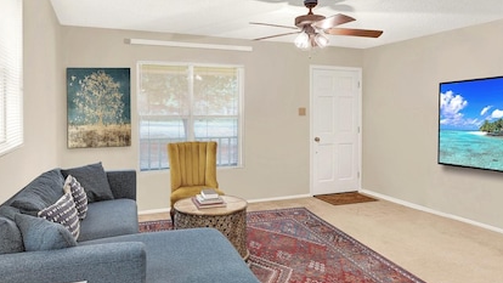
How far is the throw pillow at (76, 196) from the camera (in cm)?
280.9
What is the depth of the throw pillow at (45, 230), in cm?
152.3
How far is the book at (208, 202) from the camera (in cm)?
308.3
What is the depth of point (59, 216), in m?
2.062
